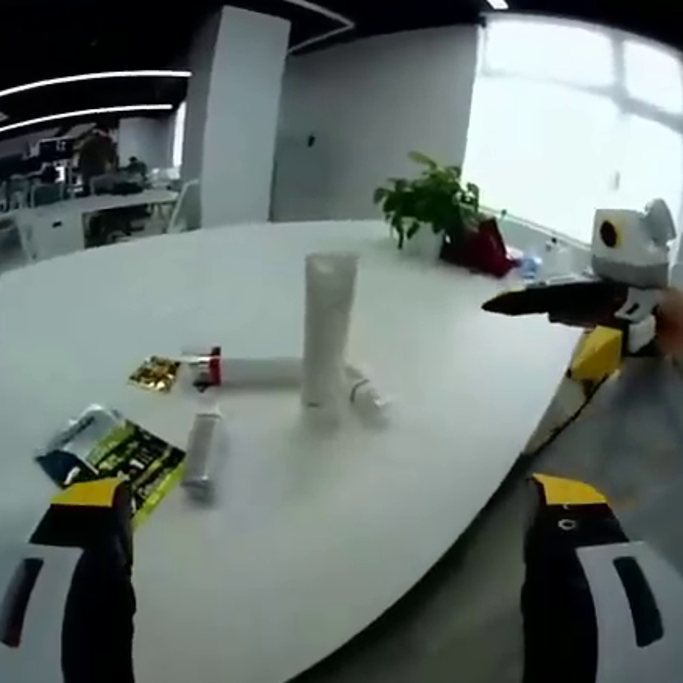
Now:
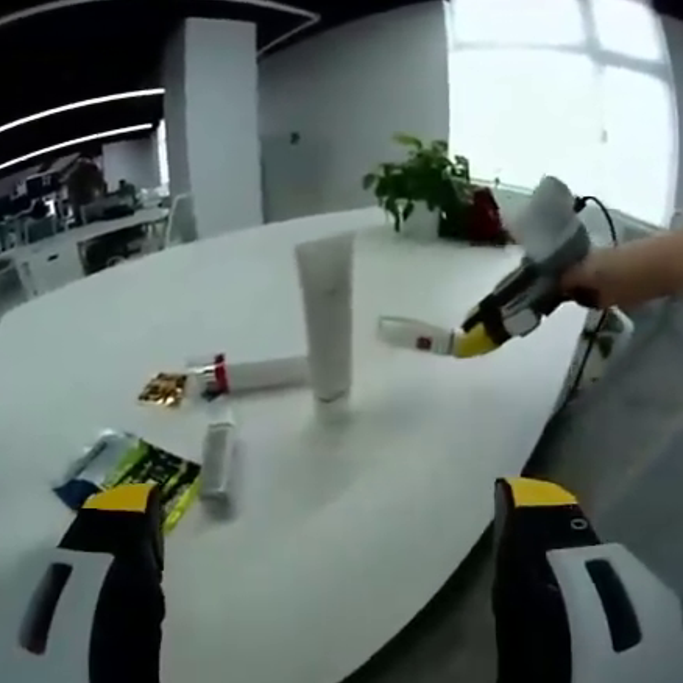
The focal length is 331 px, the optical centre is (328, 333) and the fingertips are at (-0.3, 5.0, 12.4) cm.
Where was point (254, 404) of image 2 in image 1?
[244, 399]
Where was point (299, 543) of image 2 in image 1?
[276, 537]
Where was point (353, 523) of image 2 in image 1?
[329, 523]
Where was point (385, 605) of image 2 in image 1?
[351, 604]
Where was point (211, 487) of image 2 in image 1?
[194, 474]
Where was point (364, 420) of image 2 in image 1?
[349, 428]
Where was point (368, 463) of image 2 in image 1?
[350, 469]
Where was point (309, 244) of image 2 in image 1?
[321, 255]
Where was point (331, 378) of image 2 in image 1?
[322, 384]
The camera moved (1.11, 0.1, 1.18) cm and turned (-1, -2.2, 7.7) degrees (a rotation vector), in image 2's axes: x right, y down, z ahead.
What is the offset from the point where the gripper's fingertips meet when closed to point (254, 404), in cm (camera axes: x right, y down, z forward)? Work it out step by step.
Same point in image 1: (244, 399)
Lens distortion: too large to triangulate
Depth by eye ≈ 37.1 cm
Right of the camera ≈ -8.5 cm
Down from the camera ≈ 8.2 cm
Offset = (right, down, depth) - fingertips = (-8.5, 8.2, 37.1) - (-0.3, 5.0, 12.4) = (-8.2, 3.2, 24.7) cm
Between the fingers? no
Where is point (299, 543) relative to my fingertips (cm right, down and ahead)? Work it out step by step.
Same point in image 1: (276, 537)
Lens distortion: significant, but it mostly cancels in the depth
With the camera's turn undone = (276, 537) rotated by (1, 2.2, -7.7) degrees = (316, 533)
Shift in x = 316 - 299 = 17 px
Pixels from centre = 316 - 328 = -12 px
Depth = (focal length · move right - pixels from centre · move ahead) / shift = (331 · 1.11 - (-12) · 1.18) / 17 = (367.41 - (-14.16)) / 17 = 381.57 / 17 = 22.4 cm
Right of the camera ≈ -2.3 cm
Down from the camera ≈ 16.7 cm
Offset = (right, down, depth) - fingertips = (-2.3, 16.7, 22.4) - (-0.3, 5.0, 12.4) = (-2.0, 11.7, 10.0) cm
Between the fingers? no
